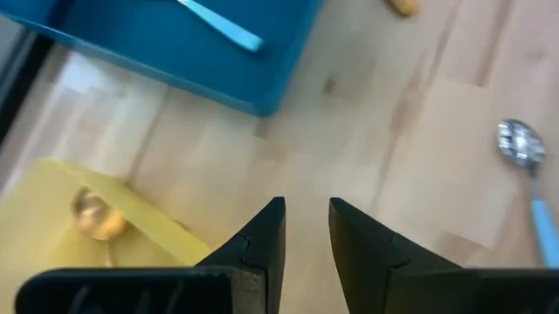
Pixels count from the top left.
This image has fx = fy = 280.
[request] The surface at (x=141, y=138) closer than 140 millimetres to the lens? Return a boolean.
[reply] False
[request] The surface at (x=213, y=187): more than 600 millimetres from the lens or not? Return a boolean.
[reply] False
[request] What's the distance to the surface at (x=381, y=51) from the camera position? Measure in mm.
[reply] 257
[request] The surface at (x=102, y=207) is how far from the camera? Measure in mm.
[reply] 225
